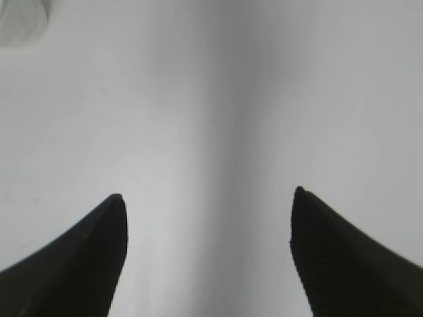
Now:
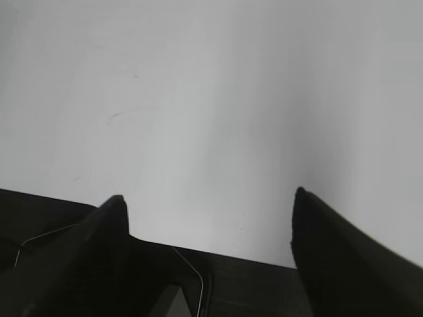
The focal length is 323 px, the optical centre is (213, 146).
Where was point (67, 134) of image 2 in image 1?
out of view
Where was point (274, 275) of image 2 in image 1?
out of view
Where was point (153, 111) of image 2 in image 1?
hidden
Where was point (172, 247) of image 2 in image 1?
out of view
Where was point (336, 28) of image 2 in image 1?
[265, 121]
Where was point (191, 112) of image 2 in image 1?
hidden
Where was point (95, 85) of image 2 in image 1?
out of view
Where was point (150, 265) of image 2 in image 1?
out of view
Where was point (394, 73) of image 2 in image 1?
[327, 166]
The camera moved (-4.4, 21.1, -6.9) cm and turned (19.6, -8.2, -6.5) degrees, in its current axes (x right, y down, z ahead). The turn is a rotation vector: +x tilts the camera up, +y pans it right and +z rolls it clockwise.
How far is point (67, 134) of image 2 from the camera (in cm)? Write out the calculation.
In image 1: out of view, so can't triangulate
Depth ≈ 33.8 cm
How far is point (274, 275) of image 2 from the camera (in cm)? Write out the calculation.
In image 1: out of view, so can't triangulate
Depth ≈ 34.6 cm
